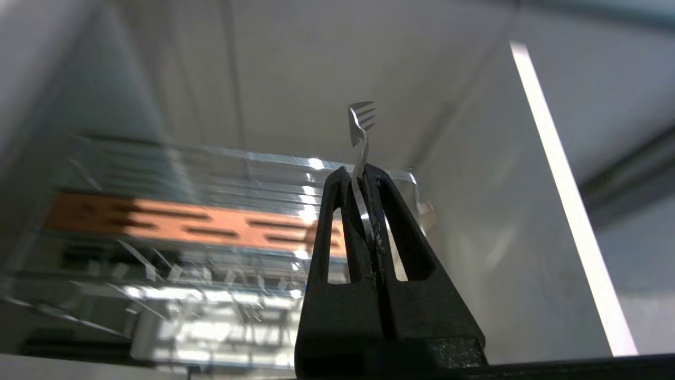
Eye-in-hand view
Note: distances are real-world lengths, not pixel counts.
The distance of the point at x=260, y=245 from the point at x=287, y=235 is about 3cm.
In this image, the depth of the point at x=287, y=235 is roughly 40cm.
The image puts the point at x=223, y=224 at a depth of 40cm.
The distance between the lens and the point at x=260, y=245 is 39cm.
